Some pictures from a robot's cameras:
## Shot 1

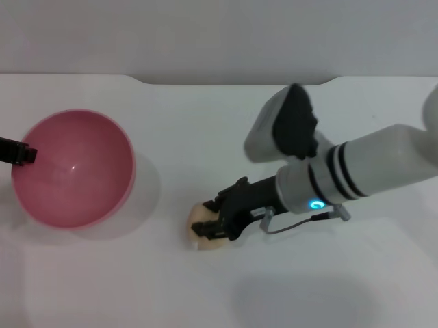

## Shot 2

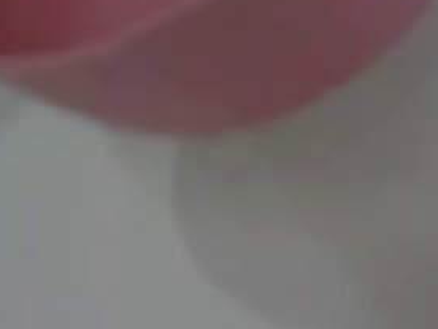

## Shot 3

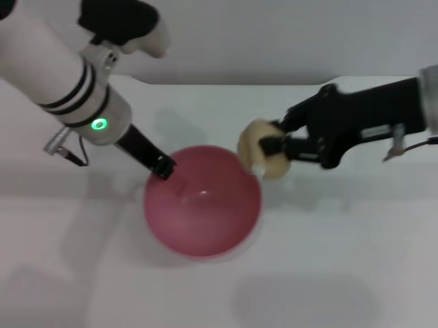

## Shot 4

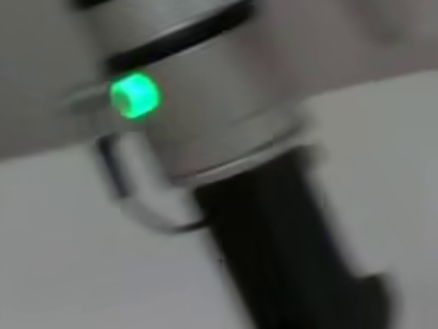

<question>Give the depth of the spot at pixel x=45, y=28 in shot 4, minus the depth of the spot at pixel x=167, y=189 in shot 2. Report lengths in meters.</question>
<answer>0.688</answer>
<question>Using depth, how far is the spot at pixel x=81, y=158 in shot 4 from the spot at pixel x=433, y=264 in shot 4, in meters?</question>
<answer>0.284</answer>
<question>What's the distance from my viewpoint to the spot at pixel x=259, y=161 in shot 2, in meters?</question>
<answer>0.300</answer>
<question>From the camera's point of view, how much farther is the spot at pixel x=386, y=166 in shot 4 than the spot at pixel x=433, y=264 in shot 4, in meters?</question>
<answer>0.100</answer>
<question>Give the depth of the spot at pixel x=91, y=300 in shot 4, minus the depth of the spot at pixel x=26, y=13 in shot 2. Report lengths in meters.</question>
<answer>0.318</answer>
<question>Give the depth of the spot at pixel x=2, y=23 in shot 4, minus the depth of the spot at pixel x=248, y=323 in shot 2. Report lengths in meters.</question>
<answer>0.725</answer>
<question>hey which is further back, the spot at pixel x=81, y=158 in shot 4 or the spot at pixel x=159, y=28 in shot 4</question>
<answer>spot at pixel x=81, y=158 in shot 4</answer>
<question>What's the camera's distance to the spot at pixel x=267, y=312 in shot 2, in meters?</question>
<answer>0.261</answer>
